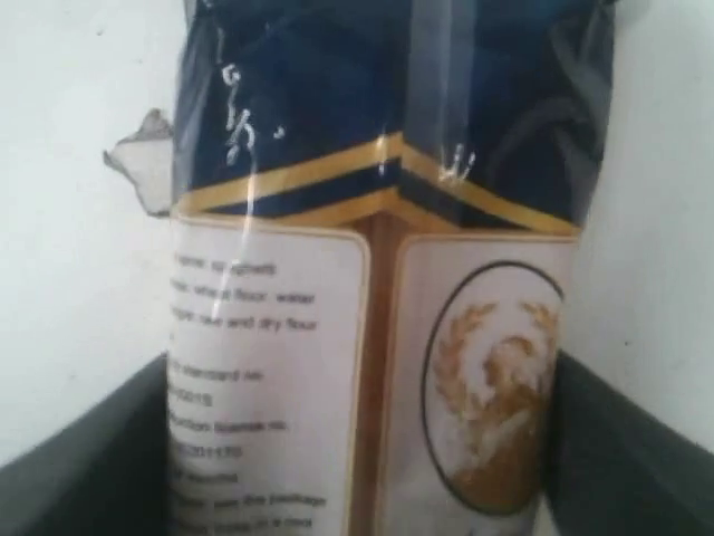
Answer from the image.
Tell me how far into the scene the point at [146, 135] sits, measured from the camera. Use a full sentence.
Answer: The range from the camera to the point at [146, 135] is 120 mm.
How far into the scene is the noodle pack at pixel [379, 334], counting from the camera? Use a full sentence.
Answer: The distance between the lens and the noodle pack at pixel [379, 334] is 75 mm.
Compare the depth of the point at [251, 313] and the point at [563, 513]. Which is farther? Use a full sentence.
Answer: Of the point at [251, 313] and the point at [563, 513], the camera is farther from the point at [563, 513].
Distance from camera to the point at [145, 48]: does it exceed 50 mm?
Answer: Yes.
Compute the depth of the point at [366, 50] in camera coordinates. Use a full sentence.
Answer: The camera is separated from the point at [366, 50] by 70 mm.
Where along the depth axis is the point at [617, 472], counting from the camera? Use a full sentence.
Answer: The camera sees the point at [617, 472] at a depth of 76 mm.
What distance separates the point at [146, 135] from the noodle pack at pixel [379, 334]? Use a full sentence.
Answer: From the point at [146, 135] to the noodle pack at pixel [379, 334] it is 75 mm.
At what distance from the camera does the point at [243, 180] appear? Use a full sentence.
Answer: Looking through the camera, the point at [243, 180] is about 70 mm away.
